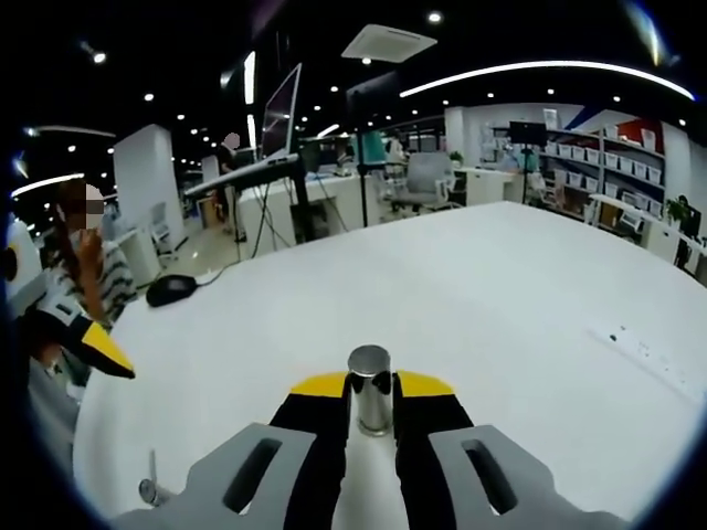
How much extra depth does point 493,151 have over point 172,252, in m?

~1.58 meters

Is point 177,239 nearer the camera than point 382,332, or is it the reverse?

point 382,332

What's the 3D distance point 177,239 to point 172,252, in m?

~0.48 meters

